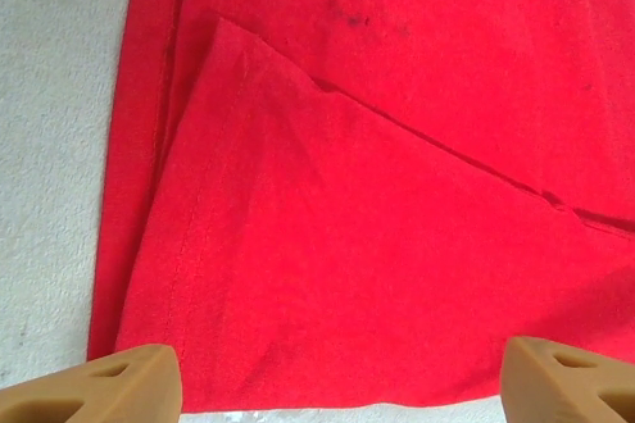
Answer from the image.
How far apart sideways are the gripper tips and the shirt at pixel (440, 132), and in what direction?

right: 4.7 centimetres

